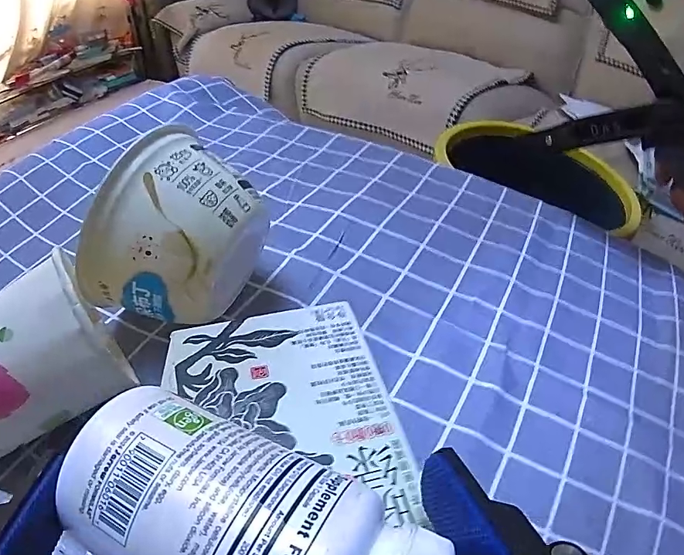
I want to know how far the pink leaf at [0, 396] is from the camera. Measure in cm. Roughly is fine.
Around 13 cm.
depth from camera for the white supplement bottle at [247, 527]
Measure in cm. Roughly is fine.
Around 8 cm.
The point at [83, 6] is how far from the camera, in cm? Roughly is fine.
Around 210 cm.
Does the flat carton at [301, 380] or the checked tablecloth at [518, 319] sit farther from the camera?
The checked tablecloth.
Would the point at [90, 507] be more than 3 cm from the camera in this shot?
Yes.
